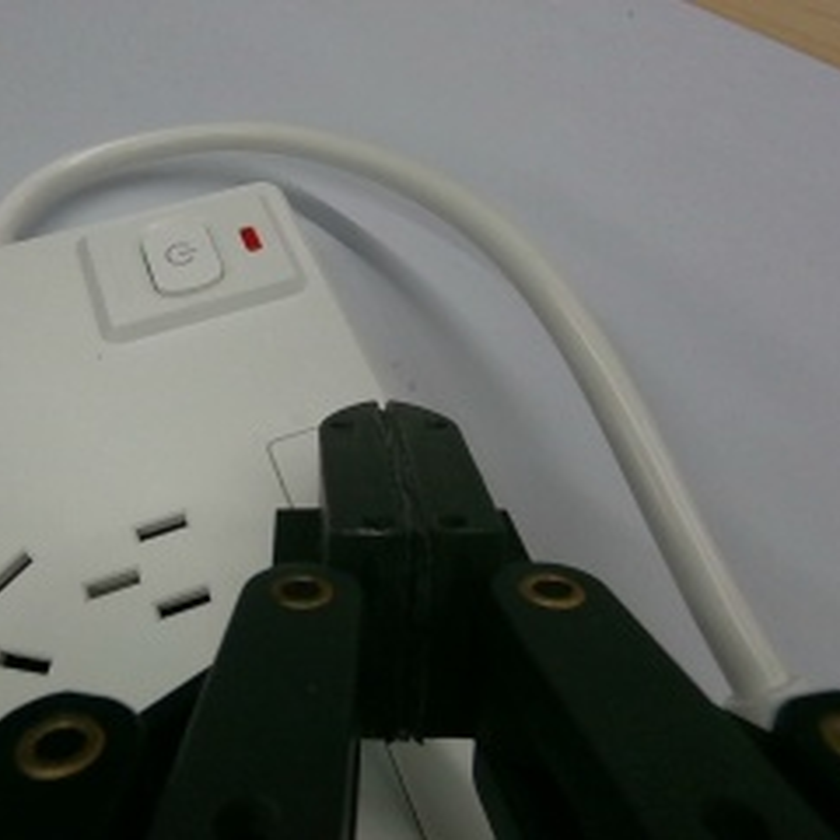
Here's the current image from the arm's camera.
Input: With the least rotation, the arm should get the power button at (180, 257) off the edge of the image. Should the camera yaw right or left? Return JSON.
Output: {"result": "right"}
Input: Is the pixel column number of the power strip lower than that of the image's centre column? Return JSON.
Output: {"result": "yes"}
